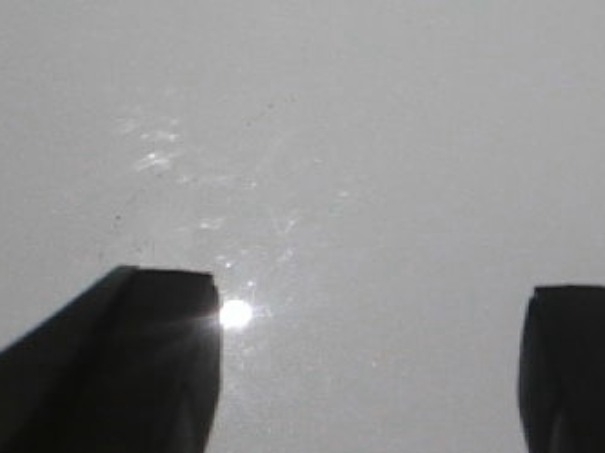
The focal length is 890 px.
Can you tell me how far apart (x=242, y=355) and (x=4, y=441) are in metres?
0.295

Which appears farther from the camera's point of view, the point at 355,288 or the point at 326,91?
the point at 326,91

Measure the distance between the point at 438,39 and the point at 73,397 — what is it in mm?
434

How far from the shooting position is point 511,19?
0.512 metres

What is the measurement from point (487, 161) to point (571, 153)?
0.046 m

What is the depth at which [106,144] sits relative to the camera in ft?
1.435

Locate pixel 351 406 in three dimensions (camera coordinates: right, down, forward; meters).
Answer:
(0.020, 0.071, 0.364)

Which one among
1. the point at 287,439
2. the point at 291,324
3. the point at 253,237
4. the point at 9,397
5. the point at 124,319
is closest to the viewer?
the point at 9,397

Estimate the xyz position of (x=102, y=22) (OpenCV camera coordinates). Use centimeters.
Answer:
(-10.8, -11.1, 48.9)

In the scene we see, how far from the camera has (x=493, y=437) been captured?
0.358 meters

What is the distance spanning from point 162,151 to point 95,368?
0.344 meters

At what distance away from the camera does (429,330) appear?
0.385m

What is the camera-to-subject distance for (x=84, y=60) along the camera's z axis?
0.471 meters

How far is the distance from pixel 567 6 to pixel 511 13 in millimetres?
38

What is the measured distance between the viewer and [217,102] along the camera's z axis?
45.9 cm

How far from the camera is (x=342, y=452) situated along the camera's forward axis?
1.157ft

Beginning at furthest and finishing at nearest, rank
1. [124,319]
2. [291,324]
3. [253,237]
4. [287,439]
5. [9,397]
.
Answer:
[253,237] > [291,324] > [287,439] > [124,319] > [9,397]

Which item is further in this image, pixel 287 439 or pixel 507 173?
pixel 507 173

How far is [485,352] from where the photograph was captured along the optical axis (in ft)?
1.248

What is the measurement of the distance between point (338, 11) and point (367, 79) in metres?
0.057

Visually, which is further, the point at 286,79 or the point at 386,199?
the point at 286,79

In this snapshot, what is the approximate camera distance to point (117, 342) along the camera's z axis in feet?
0.343

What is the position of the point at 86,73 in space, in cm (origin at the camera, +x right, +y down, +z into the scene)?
(-11.0, -7.9, 46.6)
